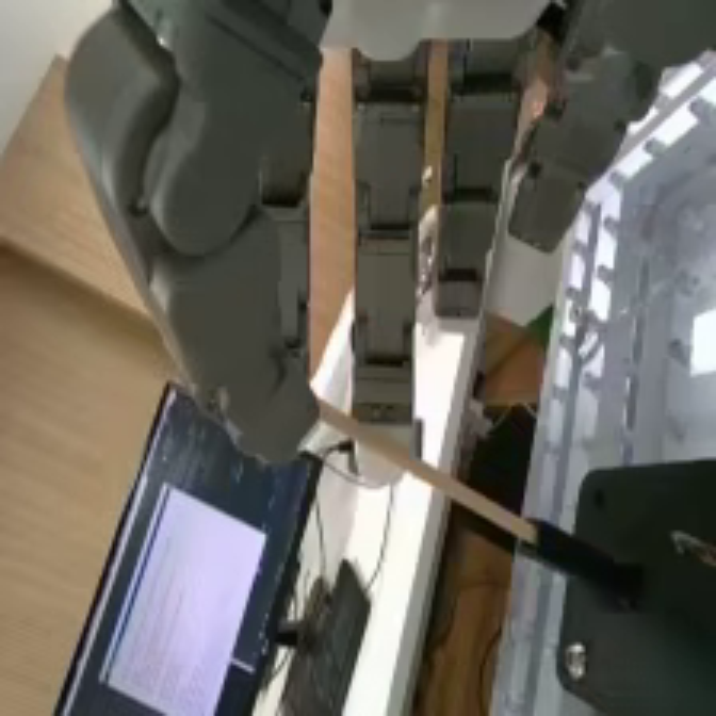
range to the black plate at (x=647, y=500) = 6 in.
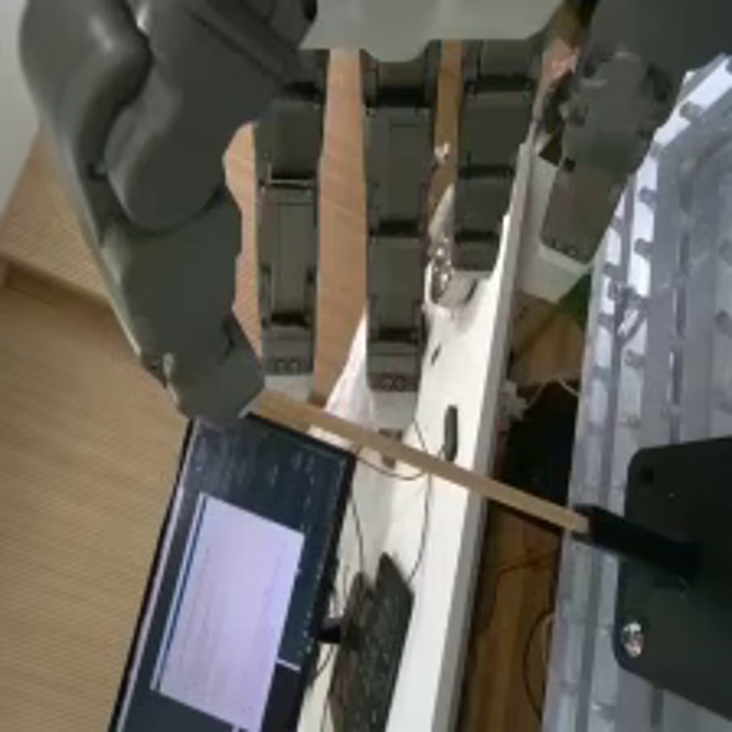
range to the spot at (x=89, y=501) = 93 in.
